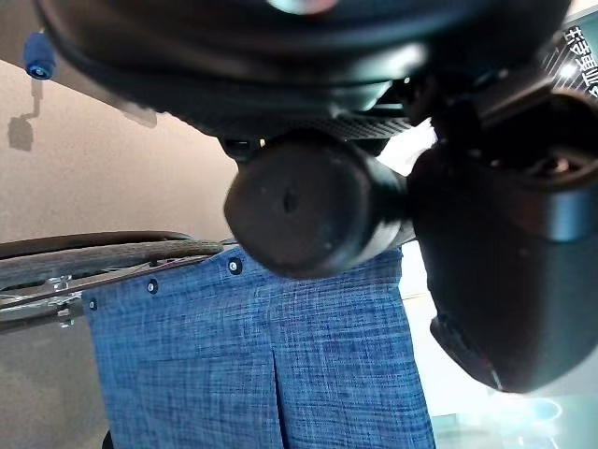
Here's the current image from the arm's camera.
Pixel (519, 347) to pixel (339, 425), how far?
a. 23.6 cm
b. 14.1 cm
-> b
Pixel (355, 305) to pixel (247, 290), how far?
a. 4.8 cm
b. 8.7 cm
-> b
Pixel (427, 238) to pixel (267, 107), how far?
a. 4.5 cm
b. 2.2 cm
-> a
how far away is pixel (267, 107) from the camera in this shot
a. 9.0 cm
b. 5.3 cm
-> b
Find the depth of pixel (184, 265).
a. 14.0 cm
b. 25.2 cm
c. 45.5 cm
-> b
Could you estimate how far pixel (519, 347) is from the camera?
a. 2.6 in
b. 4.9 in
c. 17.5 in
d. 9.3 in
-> a
